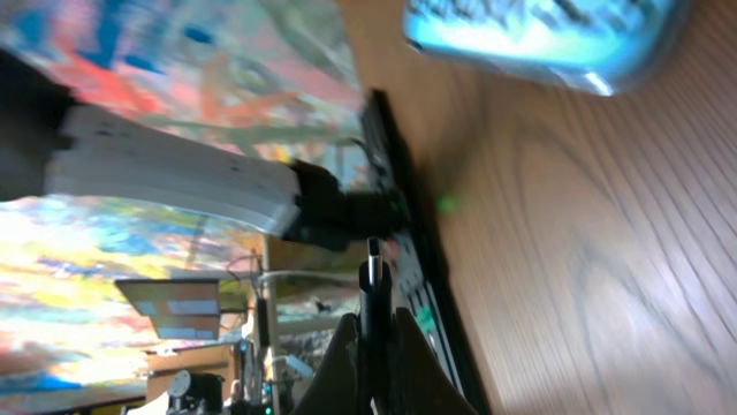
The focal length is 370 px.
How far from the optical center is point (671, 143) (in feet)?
0.686

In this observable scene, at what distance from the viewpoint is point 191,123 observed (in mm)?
1057

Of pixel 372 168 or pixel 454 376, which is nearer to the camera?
pixel 454 376

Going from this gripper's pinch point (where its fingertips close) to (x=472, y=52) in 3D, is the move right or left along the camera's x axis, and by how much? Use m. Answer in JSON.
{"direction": "right", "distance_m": 0.024}

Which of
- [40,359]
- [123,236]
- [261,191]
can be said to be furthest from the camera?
[40,359]

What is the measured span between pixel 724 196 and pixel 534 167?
123 millimetres

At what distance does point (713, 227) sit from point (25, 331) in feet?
10.752

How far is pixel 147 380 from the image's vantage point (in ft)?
11.948

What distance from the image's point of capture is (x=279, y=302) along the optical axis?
1692 millimetres

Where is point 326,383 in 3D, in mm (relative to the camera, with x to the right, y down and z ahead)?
(-7, 31, 64)

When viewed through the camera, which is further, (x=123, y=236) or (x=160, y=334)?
(x=160, y=334)

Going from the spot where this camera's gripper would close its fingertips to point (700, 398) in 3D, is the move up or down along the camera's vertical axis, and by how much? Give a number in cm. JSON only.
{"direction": "down", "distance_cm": 6.8}

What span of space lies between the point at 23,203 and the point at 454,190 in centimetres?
157.0

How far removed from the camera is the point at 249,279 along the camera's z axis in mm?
1934

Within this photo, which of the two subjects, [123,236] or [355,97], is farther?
[123,236]

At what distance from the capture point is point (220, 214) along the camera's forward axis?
1.145 feet

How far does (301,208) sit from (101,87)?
840mm

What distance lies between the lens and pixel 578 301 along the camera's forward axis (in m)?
0.264

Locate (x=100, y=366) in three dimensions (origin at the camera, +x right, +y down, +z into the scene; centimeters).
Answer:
(-237.5, 143.8, 332.3)

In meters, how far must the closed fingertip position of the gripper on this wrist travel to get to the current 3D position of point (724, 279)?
0.206

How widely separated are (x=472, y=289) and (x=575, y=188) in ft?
0.490

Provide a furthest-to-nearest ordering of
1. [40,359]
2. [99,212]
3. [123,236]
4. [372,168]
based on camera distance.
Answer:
1. [40,359]
2. [123,236]
3. [99,212]
4. [372,168]

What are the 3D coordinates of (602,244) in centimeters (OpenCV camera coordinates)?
(15.8, 2.6, 24.7)

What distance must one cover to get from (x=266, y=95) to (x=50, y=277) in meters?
1.604

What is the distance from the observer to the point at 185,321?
6.598ft

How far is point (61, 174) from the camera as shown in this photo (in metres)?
0.262

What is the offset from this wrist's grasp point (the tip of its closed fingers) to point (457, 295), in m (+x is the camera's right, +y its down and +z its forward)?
(0.098, 0.060, 0.299)
